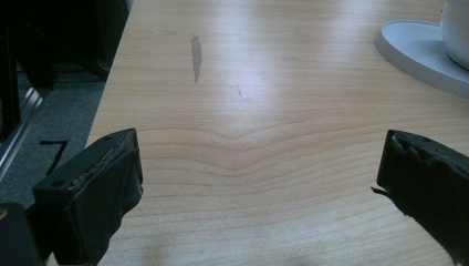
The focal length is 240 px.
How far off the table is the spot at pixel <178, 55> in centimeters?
0.0 cm
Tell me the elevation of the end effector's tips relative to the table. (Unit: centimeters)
3.4 cm
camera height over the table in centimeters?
11.9 cm
